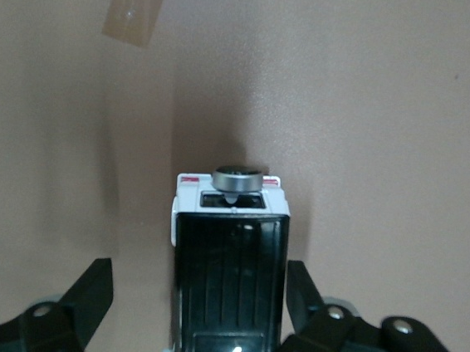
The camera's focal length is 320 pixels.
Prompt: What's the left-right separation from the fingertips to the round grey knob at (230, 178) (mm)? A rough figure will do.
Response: Right by 13 millimetres

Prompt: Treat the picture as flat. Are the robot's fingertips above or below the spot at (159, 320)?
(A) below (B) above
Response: B

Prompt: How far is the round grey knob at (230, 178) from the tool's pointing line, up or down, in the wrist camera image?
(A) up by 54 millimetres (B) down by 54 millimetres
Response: A

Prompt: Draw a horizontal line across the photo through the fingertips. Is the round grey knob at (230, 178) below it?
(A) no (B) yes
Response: A

